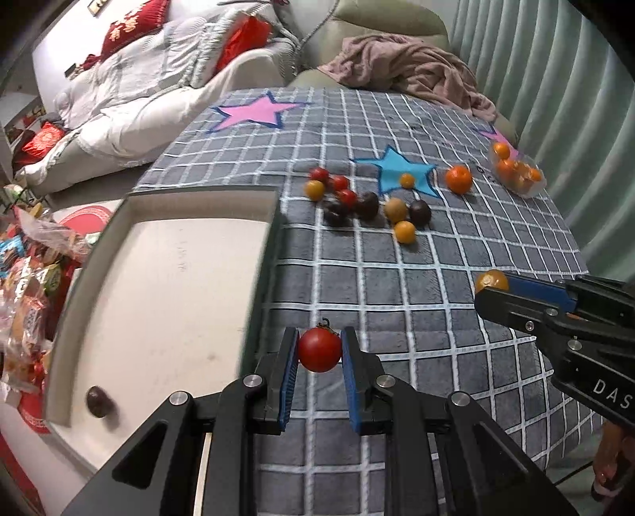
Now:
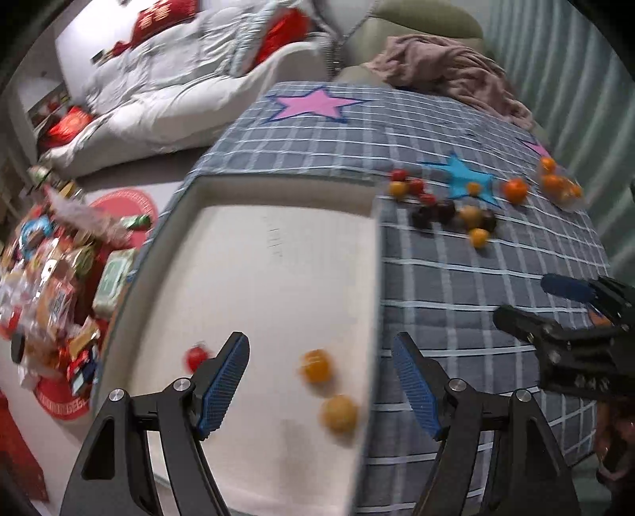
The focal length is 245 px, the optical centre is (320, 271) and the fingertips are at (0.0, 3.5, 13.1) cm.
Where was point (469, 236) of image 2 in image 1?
[394, 231]
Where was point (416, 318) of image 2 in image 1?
[319, 321]
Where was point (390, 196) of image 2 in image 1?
[305, 197]
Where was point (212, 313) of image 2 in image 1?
[128, 327]
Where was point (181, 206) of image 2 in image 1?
[115, 225]
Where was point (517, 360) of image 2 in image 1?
[453, 364]
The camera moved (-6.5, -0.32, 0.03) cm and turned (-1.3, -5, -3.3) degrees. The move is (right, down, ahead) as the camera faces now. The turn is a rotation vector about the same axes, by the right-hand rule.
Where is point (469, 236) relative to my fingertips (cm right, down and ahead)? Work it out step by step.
Match in image 1: (394, 231)
Lens distortion: too large to triangulate
Depth by eye: about 23.5 cm
Right of the camera: about 16.7 cm
Down from the camera: about -3.9 cm
Offset = (right, down, depth) - fingertips = (16.7, -3.9, 23.5) - (0.0, 3.5, 13.1) = (16.7, -7.4, 10.4) cm
Would the fingertips close on that exact spot? no
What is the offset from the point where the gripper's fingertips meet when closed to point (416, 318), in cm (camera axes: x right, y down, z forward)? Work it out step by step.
Match in image 1: (319, 321)
Lens distortion: too large to triangulate
Depth by eye: about 19.2 cm
Right of the camera: about 8.1 cm
Down from the camera: about 3.9 cm
Offset = (right, down, depth) - fingertips = (8.1, 3.9, 19.2) - (0.0, 3.5, 13.1) = (8.1, 0.4, 6.1) cm
Would the fingertips close on that exact spot? no
